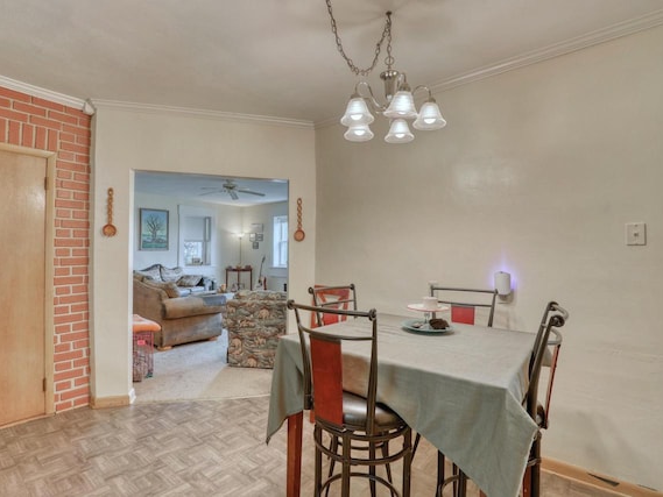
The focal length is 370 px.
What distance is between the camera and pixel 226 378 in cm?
357

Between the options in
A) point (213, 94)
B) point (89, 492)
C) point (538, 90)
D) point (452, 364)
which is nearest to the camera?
point (452, 364)

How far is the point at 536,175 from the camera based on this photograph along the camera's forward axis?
2315 mm

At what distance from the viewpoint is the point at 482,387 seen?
1222 millimetres

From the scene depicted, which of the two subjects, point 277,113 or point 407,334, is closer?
point 407,334

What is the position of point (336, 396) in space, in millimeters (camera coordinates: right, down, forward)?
(15, 553, 1392)

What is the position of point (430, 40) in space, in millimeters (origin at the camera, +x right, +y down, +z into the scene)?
(553, -1174, 2124)

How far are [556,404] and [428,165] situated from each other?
5.67 feet

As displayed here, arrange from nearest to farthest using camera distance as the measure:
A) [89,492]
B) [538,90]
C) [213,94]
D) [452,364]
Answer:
[452,364] < [89,492] < [538,90] < [213,94]

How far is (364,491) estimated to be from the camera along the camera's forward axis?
1.95 m

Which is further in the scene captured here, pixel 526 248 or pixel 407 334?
pixel 526 248

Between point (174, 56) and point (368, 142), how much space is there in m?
1.58

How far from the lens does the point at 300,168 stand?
11.4ft

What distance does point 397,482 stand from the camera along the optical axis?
2.04m

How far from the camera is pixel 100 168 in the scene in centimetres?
281

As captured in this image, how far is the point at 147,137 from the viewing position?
2.95 meters

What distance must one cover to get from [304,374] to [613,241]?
1.81 meters

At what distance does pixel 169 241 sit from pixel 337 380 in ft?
23.7

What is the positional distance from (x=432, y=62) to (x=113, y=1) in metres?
1.80

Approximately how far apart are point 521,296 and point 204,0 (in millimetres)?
2386

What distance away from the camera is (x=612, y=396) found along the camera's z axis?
81.9 inches

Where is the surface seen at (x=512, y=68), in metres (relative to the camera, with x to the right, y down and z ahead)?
(1.13, -1.13, 2.39)

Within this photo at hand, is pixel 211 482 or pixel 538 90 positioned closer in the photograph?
pixel 211 482
